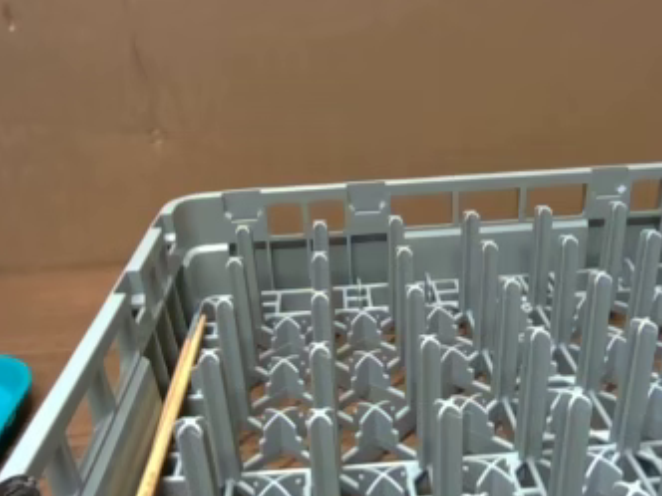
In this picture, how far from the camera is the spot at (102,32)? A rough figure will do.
0.55 m.

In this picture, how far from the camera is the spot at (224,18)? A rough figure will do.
0.55 m.

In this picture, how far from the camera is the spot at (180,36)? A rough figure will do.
0.56 m.

